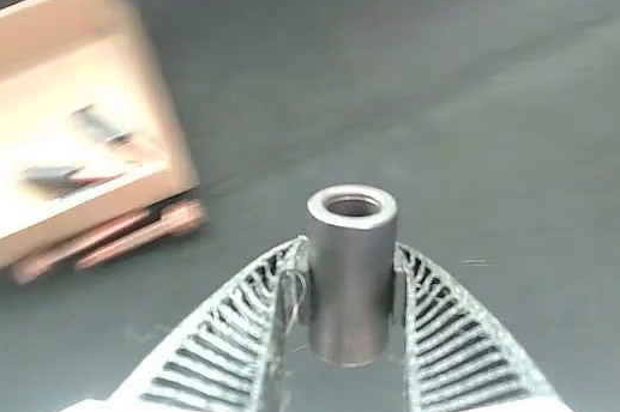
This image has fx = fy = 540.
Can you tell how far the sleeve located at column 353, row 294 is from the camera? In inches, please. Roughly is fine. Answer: Estimated at 5in.
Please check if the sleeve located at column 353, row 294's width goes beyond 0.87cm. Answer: Yes
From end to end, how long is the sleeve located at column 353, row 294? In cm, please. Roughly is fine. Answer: 4cm or so.
